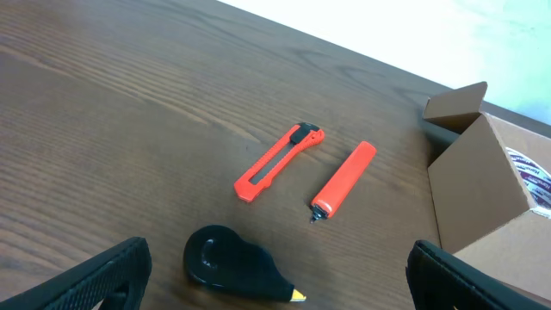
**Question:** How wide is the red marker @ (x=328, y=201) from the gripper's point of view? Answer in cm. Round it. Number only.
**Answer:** 2

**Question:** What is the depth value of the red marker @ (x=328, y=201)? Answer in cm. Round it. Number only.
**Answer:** 25

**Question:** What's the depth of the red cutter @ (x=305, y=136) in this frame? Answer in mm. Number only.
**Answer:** 325

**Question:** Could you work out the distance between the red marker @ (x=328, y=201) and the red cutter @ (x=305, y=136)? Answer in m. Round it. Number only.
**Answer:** 0.10

